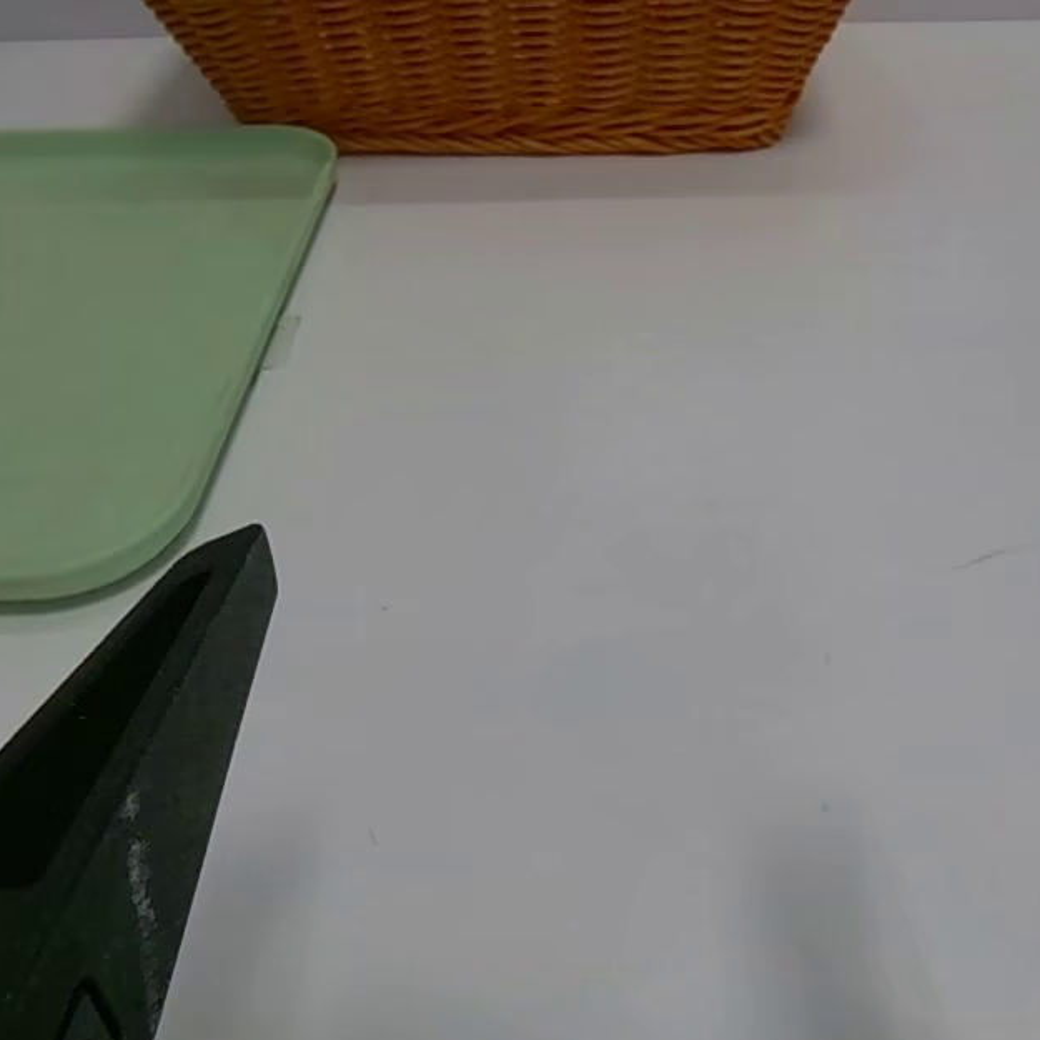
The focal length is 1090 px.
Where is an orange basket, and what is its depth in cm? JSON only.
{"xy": [420, 77], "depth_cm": 41.5}
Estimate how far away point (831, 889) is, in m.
0.197
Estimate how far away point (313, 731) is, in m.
0.226
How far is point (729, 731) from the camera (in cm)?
22.4
